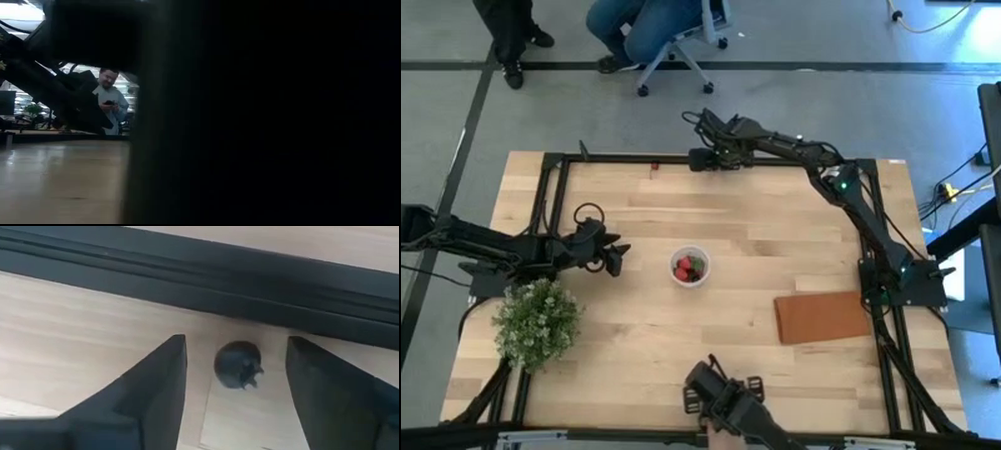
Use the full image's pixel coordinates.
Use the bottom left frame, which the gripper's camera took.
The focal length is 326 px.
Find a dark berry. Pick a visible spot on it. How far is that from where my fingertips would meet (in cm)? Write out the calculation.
Where the fingertips would meet: pixel (243, 352), depth: about 10.9 cm
Dark berry: pixel (239, 364), depth: about 9.0 cm
Ahead = object depth - fingertip depth = 9.0 - 10.9 = -1.9 cm
Right of the fingertips: about -0.3 cm
Down from the fingertips: about 0.0 cm
Total distance = sqrt(ahead^2 + right^2 + down^2) = sqrt((-1.9)^2 + (-0.3)^2 + 0.0^2) = 1.9 cm
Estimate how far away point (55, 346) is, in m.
0.104
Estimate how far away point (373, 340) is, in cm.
8.7
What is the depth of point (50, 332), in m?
0.103
